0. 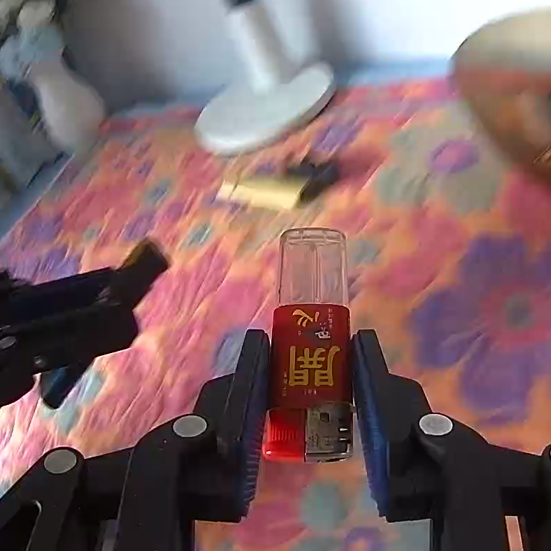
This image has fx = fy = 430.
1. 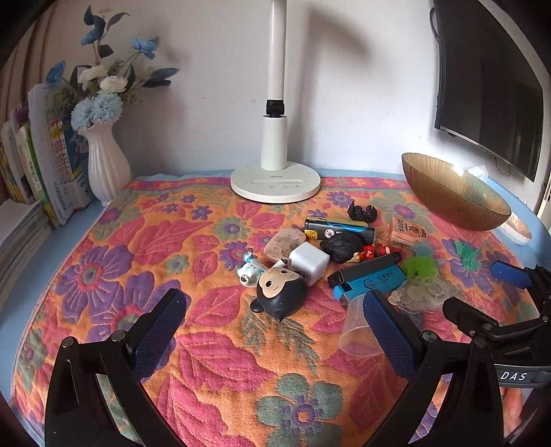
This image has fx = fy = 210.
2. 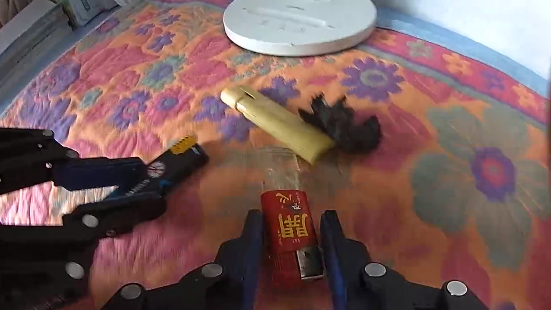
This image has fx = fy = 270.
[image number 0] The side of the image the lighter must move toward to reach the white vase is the left.
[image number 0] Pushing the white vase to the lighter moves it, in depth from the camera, closer
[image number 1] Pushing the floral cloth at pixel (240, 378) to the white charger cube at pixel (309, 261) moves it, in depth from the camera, farther
